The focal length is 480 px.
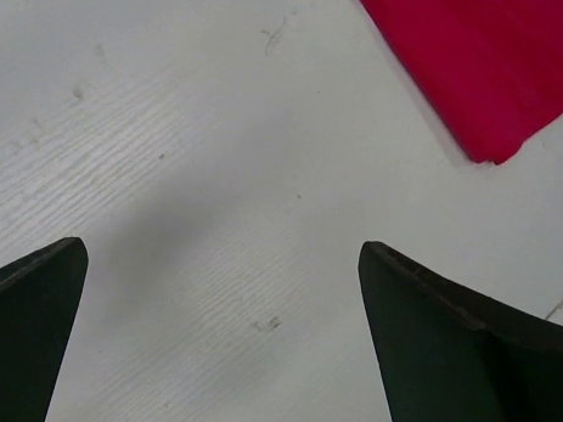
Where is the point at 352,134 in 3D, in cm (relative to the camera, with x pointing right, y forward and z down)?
(4.7, 32.8, -5.2)

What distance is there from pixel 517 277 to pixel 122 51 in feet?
1.06

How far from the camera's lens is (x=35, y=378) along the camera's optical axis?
0.370 ft

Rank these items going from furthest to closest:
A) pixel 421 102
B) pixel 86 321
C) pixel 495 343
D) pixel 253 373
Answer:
pixel 421 102 → pixel 253 373 → pixel 86 321 → pixel 495 343

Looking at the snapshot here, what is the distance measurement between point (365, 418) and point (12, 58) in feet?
1.07

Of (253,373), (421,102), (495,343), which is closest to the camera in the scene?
(495,343)

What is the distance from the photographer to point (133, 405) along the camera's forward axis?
0.29 metres

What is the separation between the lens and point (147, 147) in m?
0.29

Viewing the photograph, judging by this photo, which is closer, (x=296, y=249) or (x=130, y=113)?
(x=130, y=113)

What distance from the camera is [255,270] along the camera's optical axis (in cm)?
31.0

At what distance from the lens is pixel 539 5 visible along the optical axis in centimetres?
36.6

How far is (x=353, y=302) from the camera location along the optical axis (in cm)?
33.2

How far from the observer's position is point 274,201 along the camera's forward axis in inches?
12.31

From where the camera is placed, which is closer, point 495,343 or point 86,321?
point 495,343

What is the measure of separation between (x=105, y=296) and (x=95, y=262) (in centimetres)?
2.2

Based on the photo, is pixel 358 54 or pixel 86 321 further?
pixel 358 54

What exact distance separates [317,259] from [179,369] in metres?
0.11

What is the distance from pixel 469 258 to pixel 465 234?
0.72 inches

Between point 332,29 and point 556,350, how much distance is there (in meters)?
0.29

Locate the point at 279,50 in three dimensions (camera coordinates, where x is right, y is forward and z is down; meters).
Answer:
(-0.002, 0.311, -0.106)

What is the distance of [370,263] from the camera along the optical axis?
0.14m

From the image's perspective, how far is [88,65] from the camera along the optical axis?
0.28m

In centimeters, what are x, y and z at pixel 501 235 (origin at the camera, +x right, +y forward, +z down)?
(16.2, 36.5, 1.8)
